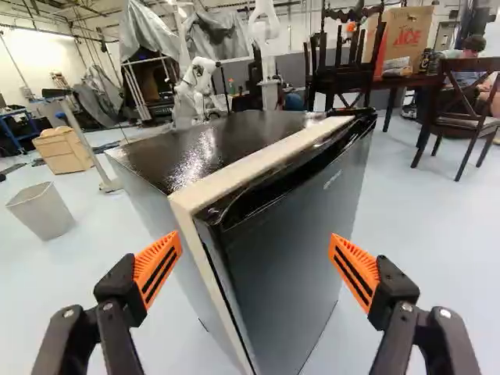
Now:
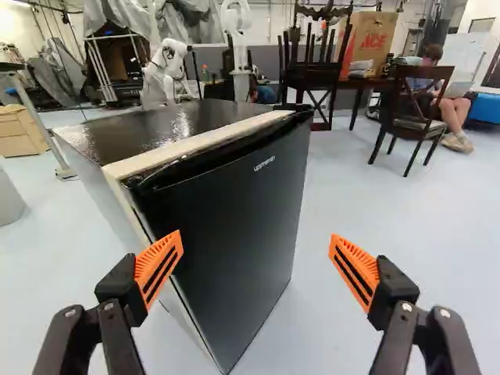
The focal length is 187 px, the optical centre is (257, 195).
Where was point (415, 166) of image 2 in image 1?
[467, 168]
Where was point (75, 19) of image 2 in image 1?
[112, 47]
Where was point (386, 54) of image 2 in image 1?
[423, 49]
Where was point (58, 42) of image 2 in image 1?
[98, 69]
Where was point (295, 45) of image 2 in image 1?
[323, 50]
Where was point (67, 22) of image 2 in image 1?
[105, 50]
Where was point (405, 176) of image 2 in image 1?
[456, 179]
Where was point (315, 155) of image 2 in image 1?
hidden
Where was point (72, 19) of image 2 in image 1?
[109, 47]
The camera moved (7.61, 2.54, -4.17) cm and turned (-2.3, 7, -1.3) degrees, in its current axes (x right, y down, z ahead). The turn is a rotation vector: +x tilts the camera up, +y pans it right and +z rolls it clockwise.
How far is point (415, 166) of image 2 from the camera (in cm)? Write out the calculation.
In image 1: (467, 168)
Lens distortion: too large to triangulate
Depth by eye ≈ 191.6 cm
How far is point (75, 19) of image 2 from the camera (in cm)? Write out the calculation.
In image 1: (112, 47)
Lens distortion: too large to triangulate
Depth by eye ≈ 541.3 cm
